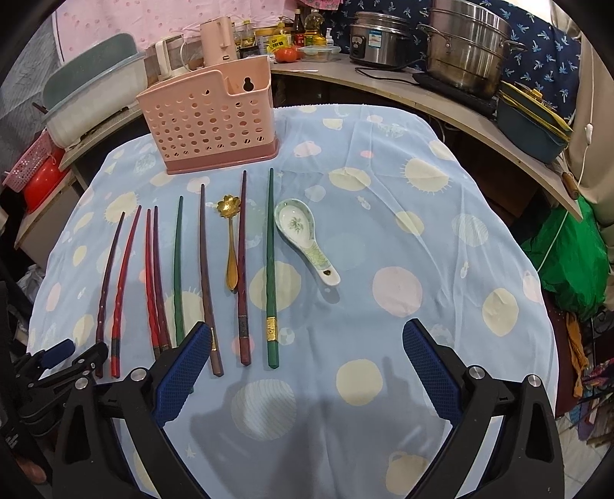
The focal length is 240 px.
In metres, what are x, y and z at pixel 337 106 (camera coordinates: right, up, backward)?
(0.057, 0.300, -0.400)

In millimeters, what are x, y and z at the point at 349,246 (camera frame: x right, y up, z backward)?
(38, 11, -224)

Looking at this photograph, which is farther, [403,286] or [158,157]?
[158,157]

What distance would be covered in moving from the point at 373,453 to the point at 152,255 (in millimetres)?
285

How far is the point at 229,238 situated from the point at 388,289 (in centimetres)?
16.3

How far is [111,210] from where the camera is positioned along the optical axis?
275 millimetres

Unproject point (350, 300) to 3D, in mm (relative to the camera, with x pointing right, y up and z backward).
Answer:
(34, -35, -193)

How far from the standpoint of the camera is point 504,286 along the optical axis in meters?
0.182

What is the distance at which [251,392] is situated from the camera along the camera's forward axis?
6.00 inches

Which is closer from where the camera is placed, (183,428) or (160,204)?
(183,428)

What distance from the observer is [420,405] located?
137 mm

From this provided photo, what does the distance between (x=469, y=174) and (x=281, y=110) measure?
546 millimetres

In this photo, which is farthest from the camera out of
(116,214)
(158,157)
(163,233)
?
(158,157)

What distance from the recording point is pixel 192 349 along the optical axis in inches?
3.48

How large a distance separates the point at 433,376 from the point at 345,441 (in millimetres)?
98

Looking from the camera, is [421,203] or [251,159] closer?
[421,203]

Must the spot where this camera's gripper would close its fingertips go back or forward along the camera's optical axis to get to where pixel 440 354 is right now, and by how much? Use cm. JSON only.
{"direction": "back", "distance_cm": 5.2}

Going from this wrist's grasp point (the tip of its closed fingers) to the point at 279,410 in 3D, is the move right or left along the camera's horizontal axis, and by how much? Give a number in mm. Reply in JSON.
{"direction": "left", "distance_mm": 22}

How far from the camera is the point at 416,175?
0.921ft

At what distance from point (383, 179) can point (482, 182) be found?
0.498m

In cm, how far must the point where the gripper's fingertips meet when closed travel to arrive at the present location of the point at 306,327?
5.6

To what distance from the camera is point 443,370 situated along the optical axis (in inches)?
2.75

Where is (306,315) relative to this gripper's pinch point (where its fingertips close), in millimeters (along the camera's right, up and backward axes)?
(-4, -9, -58)

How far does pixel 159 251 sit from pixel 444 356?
0.275m

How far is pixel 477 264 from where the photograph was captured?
0.660ft

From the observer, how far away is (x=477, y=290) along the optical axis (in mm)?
186

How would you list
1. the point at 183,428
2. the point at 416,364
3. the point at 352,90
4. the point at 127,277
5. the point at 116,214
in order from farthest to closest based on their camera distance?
the point at 352,90
the point at 116,214
the point at 127,277
the point at 183,428
the point at 416,364
